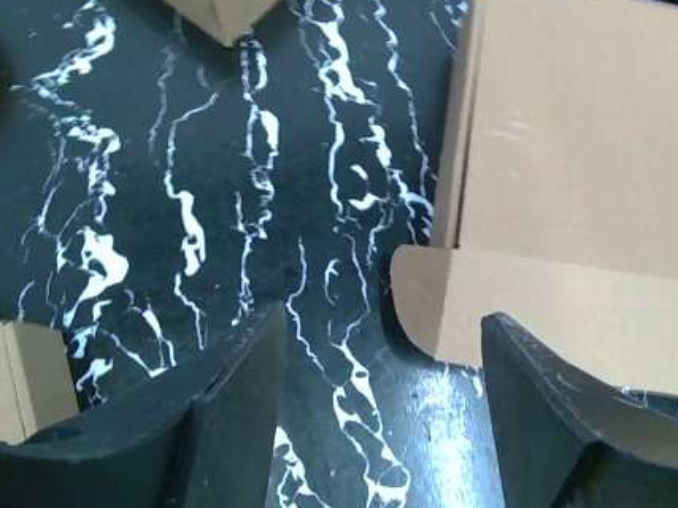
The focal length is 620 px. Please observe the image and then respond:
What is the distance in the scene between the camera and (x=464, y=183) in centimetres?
32.5

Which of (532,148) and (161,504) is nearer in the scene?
(161,504)

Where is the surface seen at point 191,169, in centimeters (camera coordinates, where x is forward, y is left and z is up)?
(39.5, 9.1, 5.3)

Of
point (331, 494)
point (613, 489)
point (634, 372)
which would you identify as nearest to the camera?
point (613, 489)

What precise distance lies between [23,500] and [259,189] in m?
0.348

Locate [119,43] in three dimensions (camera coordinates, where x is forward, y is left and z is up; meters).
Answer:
(0.411, 0.142, 0.137)

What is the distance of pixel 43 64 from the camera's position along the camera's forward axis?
0.406 m

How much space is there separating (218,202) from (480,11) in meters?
0.195

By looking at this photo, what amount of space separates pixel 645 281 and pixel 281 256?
210mm

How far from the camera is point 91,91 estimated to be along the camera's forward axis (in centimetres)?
40.3

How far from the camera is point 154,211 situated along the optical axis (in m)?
0.388

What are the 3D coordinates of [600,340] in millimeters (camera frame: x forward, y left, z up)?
(313, -137, -45)

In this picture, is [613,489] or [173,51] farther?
[173,51]

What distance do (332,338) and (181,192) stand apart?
0.425ft

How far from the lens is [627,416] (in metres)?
0.078

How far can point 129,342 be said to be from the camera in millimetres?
371

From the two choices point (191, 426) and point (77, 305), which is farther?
point (77, 305)

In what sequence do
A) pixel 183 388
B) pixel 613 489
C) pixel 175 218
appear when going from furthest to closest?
pixel 175 218 → pixel 183 388 → pixel 613 489

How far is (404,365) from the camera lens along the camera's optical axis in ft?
1.224

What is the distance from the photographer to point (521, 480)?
0.345ft

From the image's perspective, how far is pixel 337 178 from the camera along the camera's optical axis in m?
0.396

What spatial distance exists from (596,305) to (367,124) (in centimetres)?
18.5

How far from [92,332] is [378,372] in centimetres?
16.8
